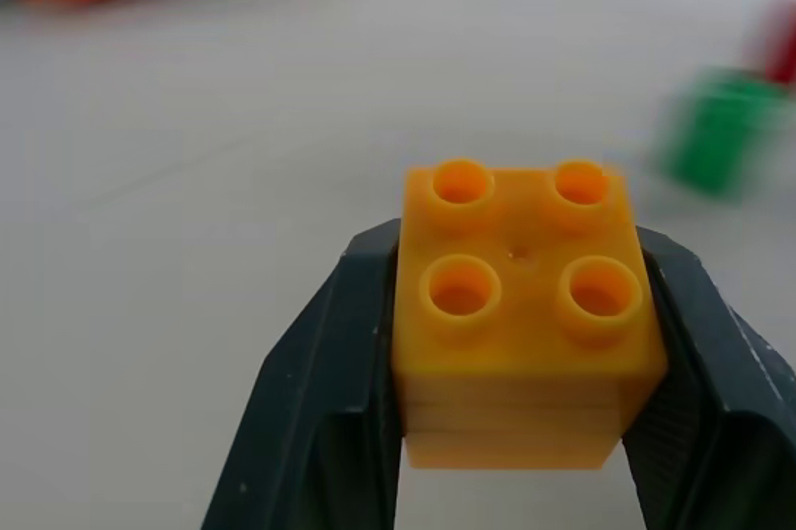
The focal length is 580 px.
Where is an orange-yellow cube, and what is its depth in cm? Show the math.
Pixel: (528, 351)
Opposite edges: (395, 313), (653, 313)
Span in pixels = 653 - 395 = 258 px
Actual span ≈ 3.2 cm
Distance from the camera = focal length * actual span / span in pixels = 580 * 3.2 / 258 = 7.2 cm
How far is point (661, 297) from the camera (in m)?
0.073
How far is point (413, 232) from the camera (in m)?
0.077
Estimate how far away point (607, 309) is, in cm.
7.1
